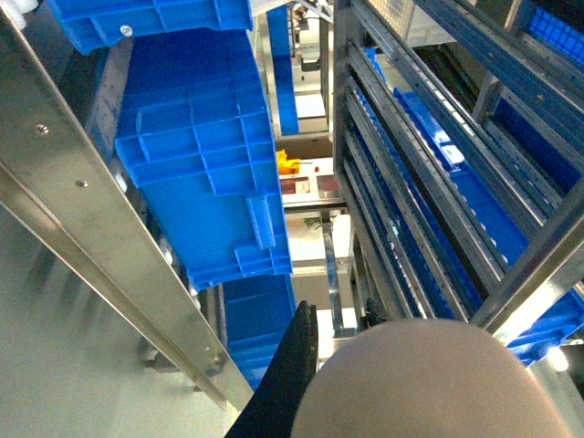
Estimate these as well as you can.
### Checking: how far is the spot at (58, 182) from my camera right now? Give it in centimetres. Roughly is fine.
Estimated at 32 centimeters.

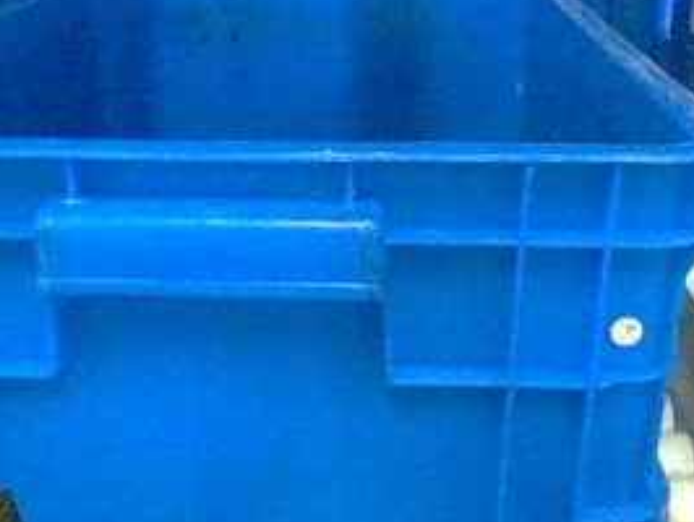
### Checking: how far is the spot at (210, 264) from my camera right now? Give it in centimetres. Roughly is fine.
Estimated at 31 centimeters.

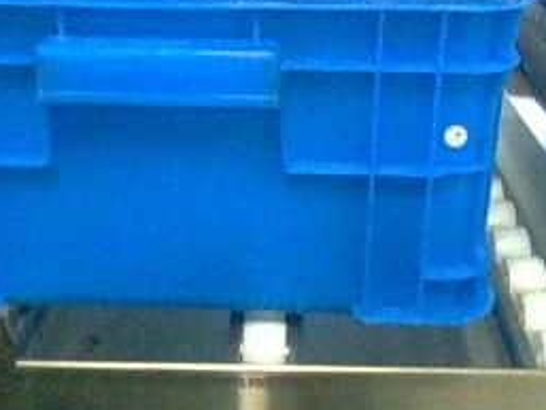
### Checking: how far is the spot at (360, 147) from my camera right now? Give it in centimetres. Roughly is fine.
Estimated at 38 centimeters.

